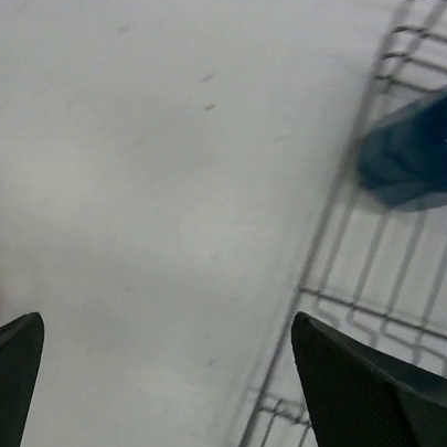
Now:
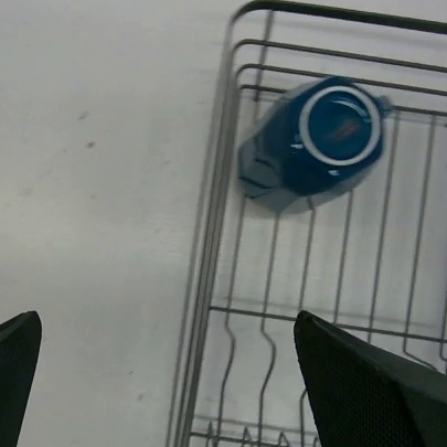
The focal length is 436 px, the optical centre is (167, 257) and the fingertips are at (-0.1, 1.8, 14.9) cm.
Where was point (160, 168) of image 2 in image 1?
[273, 143]
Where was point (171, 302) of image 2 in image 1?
[264, 276]
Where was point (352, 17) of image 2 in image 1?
out of view
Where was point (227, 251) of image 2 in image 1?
[328, 238]
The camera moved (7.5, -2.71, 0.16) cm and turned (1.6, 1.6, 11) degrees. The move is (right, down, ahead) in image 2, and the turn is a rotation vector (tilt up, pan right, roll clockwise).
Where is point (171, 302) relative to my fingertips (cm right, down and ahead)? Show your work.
In image 1: (264, 276)
Lens distortion: small
Without the rotation = (264, 276) rotated by (-1.6, -1.6, -11) degrees = (254, 270)
Shift in x = 254 - 171 = 83 px
Pixels from centre = 254 - 167 = 87 px
Depth = (focal length * move right - pixels from centre * move ahead) / shift = (436 * 7.5 - 87 * 0.16) / 83 = (3270 - 13.92) / 83 = 3256.08 / 83 = 39.2 cm
Right of the camera = (x - centre x) * depth / focal length = (171 - 167) * 39.2 / 436 = 0.4 cm
Down from the camera = (y - centre y) * depth / focal length = (302 - 257) * 39.2 / 436 = 4.0 cm
From the fingertips = (right, down, depth) - fingertips = (0.4, 4.0, 39.2) - (-0.1, 1.8, 14.9) = (0.5, 2.2, 24.3) cm
Between the fingers? no
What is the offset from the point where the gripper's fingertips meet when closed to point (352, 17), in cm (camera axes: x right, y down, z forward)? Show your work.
In image 1: out of view, so can't triangulate
Depth by eye ~ 28.1 cm
Right of the camera ~ 12.1 cm
Down from the camera ~ -15.7 cm
From the fingertips = (right, down, depth) - fingertips = (12.1, -15.7, 28.1) - (-0.1, 1.8, 14.9) = (12.2, -17.5, 13.2) cm
Between the fingers? no
